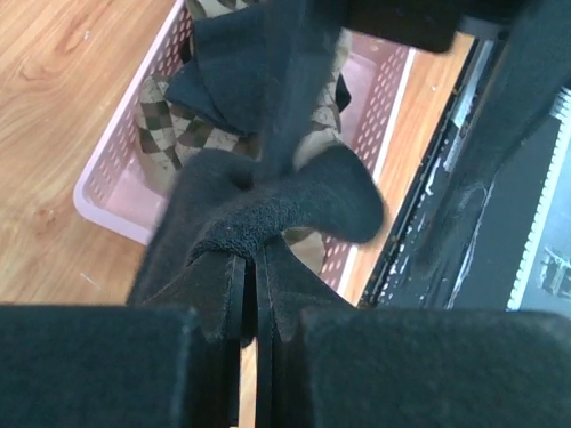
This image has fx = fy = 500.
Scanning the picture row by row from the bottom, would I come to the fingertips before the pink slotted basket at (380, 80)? yes
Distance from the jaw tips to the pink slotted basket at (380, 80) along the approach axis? 29.4 cm
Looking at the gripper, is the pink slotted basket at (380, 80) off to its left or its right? right
